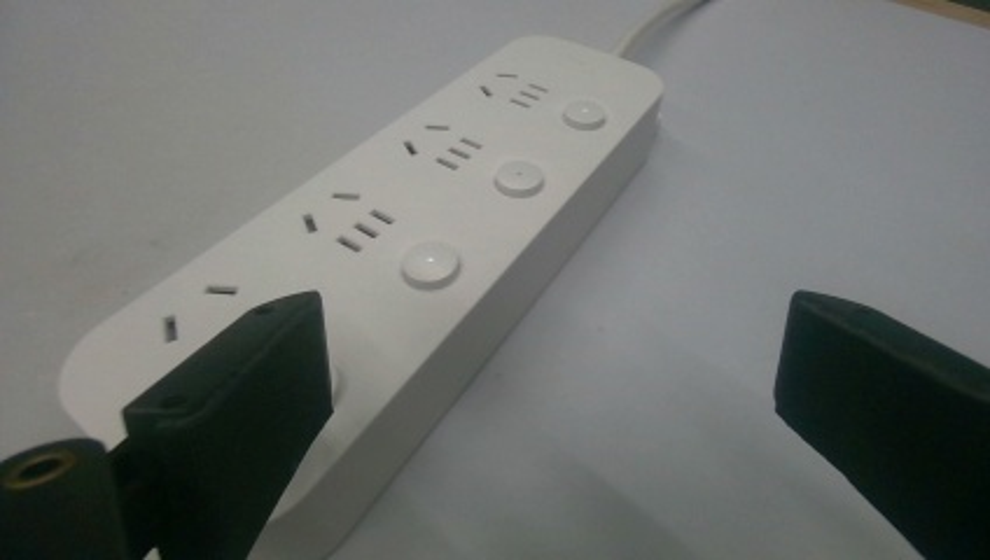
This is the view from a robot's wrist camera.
The span of the round white button at (430, 262) from edge to edge is 14 mm.
The 3D distance between the power strip at (430, 232) and the round white button at (430, 262) comes to 13 mm.
Measured from the camera, the round white button at (430, 262) is 128 mm away.
The camera sees the power strip at a depth of 138 mm.
